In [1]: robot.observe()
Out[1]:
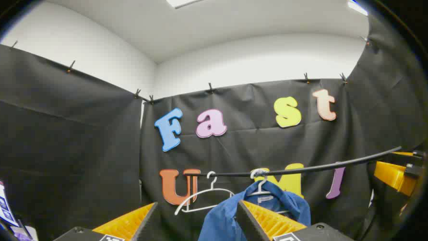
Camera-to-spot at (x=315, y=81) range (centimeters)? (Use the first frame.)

104.3

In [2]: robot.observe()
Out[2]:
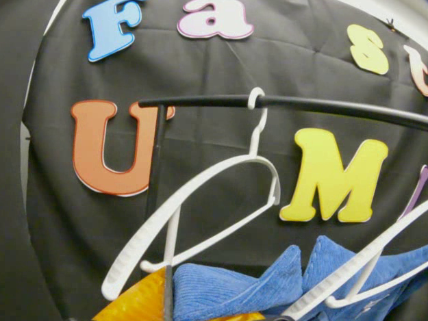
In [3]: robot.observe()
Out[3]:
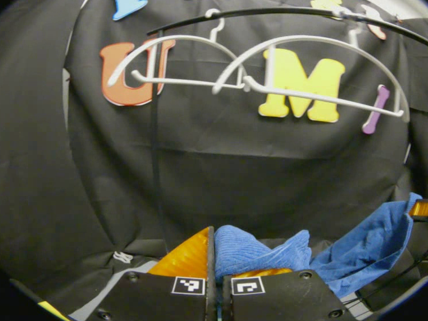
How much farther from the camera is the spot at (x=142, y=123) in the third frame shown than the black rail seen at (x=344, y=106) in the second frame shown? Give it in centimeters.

41.5

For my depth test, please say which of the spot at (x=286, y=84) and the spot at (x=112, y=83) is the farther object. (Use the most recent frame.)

spot at (x=286, y=84)

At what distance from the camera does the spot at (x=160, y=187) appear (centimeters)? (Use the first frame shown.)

92.6

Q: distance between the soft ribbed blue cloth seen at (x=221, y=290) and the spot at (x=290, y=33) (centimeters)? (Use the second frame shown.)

73.7

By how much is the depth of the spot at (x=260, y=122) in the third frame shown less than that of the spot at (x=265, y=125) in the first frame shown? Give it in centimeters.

36.9

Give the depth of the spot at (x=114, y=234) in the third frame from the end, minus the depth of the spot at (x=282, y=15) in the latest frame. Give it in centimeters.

-37.9

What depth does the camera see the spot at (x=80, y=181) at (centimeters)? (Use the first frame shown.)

54.2

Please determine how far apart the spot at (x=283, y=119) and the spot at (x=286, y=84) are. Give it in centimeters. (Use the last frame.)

14.1

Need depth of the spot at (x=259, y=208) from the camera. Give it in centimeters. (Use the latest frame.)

74.8

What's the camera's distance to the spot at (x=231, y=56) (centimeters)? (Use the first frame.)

214.5

